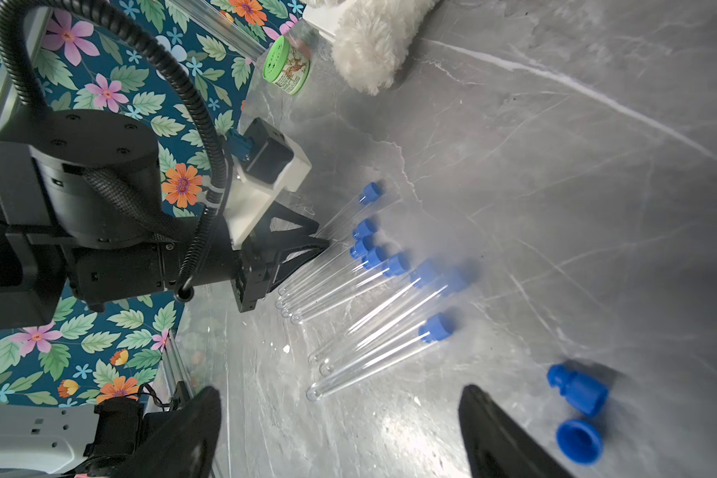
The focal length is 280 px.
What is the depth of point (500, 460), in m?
0.07
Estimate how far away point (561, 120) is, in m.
0.17
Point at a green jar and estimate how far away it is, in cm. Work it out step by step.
Pixel: (287, 64)
Endpoints: (269, 54), (307, 77)
Size in pixels = sqrt((307 - 269)^2 + (77 - 54)^2) = 44 px
True size: about 6.9 cm
Distance from the camera = focal length * true size / size in pixels = 280 * 6.9 / 44 = 43.9 cm
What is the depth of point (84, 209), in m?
0.15
